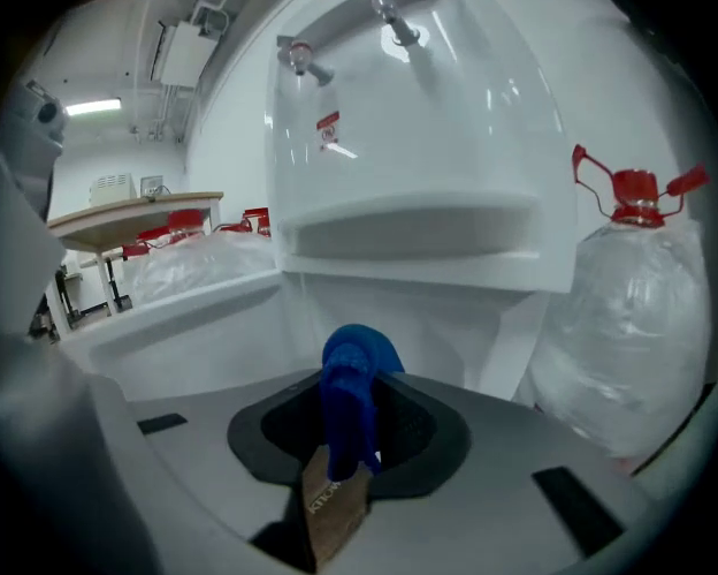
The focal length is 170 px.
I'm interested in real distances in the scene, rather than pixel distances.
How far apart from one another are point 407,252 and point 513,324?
0.389ft

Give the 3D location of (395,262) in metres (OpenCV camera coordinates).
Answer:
(0.027, -0.019, 0.125)

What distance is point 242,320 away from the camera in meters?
0.197

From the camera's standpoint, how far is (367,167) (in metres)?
0.145

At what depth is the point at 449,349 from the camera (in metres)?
0.175

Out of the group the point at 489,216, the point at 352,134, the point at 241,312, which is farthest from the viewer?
the point at 241,312

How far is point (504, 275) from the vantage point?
0.087 meters

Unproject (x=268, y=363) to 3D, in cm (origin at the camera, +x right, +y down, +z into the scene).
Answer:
(-13.5, 11.4, 23.1)

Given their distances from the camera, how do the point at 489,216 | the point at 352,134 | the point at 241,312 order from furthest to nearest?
the point at 241,312 → the point at 352,134 → the point at 489,216

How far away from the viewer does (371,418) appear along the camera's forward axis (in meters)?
0.081

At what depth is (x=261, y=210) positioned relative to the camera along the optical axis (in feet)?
1.247

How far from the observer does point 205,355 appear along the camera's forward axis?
0.520ft

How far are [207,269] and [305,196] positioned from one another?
171 mm

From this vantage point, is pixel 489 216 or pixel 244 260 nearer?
pixel 489 216

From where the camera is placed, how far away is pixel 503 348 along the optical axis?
13.6 cm

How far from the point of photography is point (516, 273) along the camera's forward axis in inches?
3.25

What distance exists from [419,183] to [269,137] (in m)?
0.217

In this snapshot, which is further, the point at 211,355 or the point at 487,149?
the point at 211,355

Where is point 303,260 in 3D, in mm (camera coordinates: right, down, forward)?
(-62, -29, 187)

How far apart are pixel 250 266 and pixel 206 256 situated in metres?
0.069

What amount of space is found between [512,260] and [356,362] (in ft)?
0.348

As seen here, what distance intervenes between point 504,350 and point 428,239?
13.8 cm

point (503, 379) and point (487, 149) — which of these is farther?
point (503, 379)
